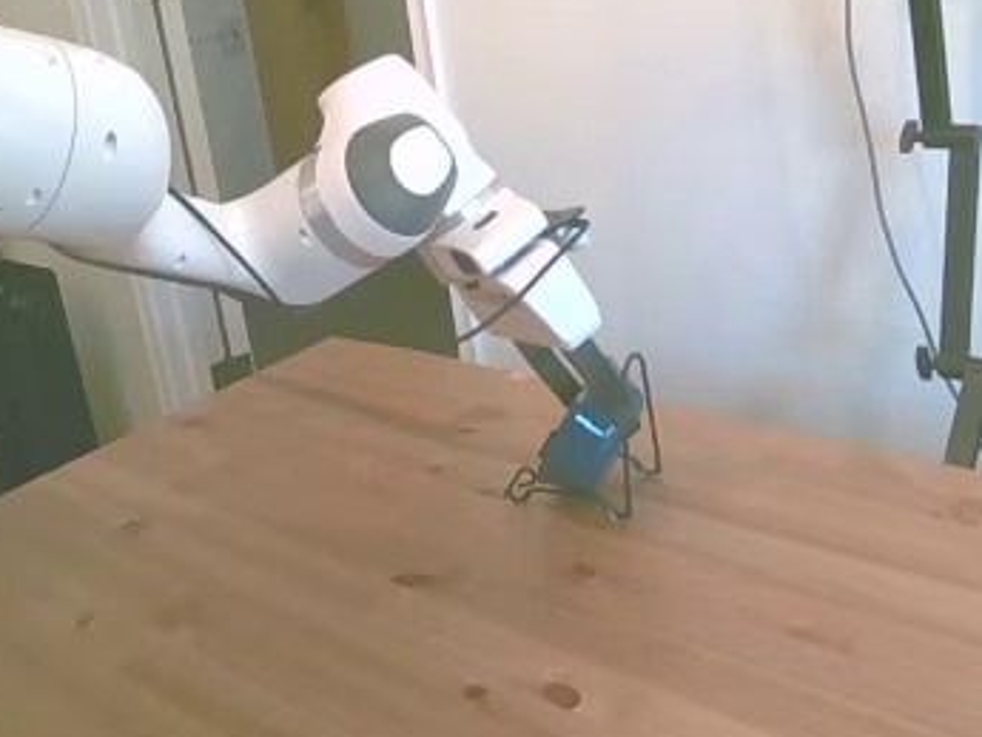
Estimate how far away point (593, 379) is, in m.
0.85
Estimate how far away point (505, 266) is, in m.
0.81
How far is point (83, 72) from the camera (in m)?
0.58
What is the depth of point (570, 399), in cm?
94.9
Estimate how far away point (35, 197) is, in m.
0.56
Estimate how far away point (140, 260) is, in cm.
70.7
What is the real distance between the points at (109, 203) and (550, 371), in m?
0.45
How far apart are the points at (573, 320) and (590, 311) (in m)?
0.01
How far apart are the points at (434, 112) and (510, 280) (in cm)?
14.4
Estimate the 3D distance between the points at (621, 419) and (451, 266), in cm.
18.0
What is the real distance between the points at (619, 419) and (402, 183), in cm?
26.4
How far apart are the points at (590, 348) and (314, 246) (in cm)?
22.6
